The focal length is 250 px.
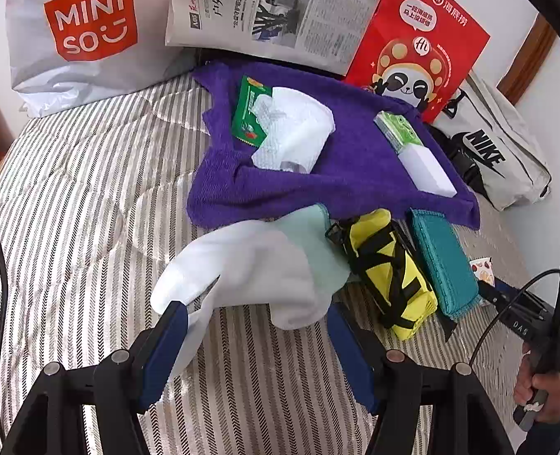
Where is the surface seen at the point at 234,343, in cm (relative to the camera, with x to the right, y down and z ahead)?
(-2.7, 7.0, 14.0)

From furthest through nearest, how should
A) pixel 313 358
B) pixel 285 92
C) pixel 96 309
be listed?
pixel 285 92 > pixel 313 358 > pixel 96 309

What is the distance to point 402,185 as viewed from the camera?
11.01 inches

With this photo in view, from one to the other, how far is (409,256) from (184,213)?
7.39 inches

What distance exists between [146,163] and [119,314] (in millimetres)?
126

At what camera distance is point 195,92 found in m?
0.264

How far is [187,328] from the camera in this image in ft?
0.340

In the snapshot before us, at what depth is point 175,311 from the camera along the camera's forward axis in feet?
0.312

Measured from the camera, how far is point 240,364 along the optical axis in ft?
0.441

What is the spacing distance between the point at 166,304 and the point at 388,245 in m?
0.168

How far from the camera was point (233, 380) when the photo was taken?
0.128m

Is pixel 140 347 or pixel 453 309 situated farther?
pixel 453 309

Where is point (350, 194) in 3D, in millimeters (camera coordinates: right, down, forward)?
(57, -26, 198)

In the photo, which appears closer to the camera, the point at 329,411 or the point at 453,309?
the point at 329,411

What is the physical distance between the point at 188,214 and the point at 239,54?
233 mm

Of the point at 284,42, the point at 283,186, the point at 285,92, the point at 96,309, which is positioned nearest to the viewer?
the point at 96,309

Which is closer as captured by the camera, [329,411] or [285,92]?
[329,411]

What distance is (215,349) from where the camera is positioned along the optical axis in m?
0.135

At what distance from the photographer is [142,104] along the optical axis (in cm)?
22.8

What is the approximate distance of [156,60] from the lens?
0.217 meters

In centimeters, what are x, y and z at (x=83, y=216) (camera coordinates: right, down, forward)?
(-14.5, -1.0, 14.7)

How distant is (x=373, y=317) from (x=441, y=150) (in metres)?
0.300

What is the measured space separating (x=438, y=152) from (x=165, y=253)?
0.390 m
